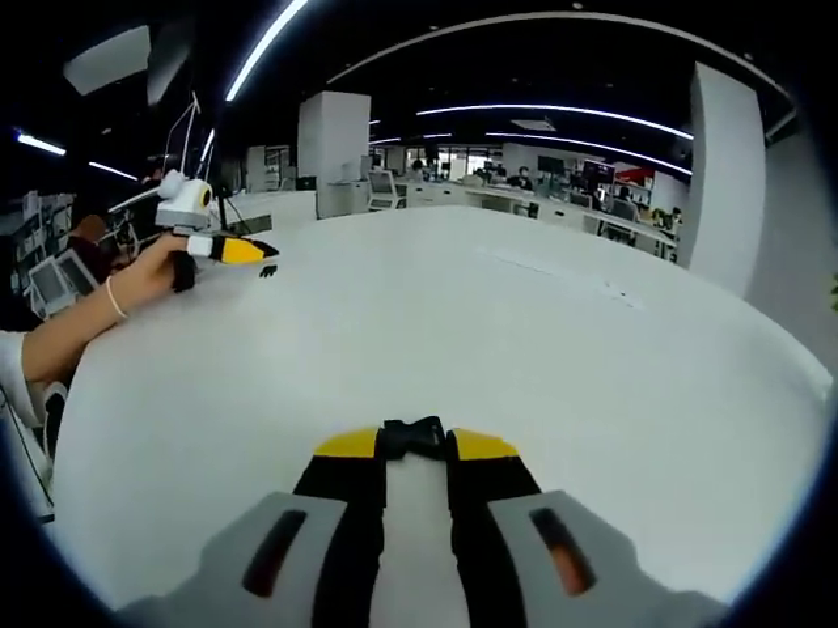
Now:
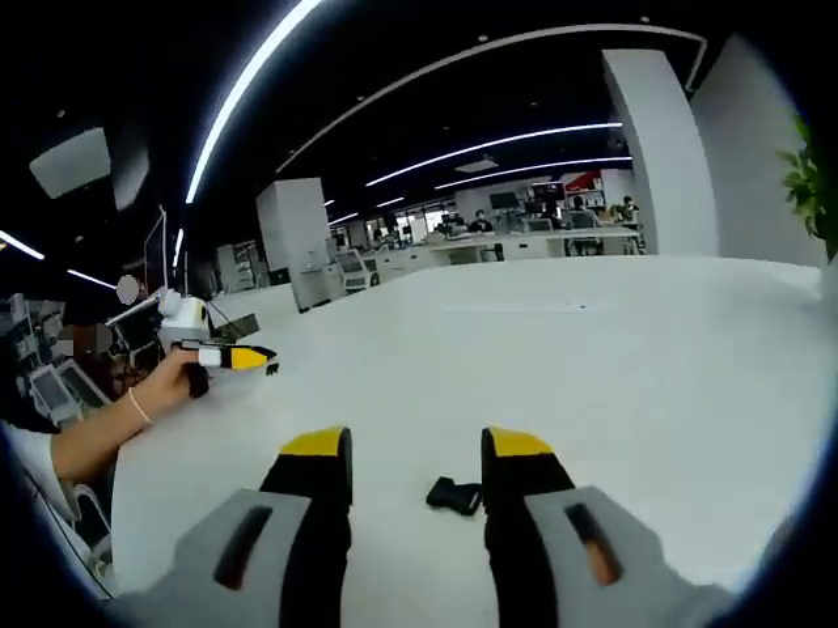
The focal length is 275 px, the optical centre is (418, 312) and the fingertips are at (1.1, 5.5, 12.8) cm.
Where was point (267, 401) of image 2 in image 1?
[253, 304]
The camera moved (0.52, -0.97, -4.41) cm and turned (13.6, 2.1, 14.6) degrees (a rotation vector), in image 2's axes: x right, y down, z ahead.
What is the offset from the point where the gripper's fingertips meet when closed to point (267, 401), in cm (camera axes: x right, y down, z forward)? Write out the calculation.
Same point in image 1: (253, 304)
Lens distortion: too large to triangulate
Depth: about 27.6 cm
Right of the camera: about -17.7 cm
Down from the camera: about 10.4 cm
Offset = (right, down, depth) - fingertips = (-17.7, 10.4, 27.6) - (1.1, 5.5, 12.8) = (-18.8, 4.9, 14.8) cm
Between the fingers? no
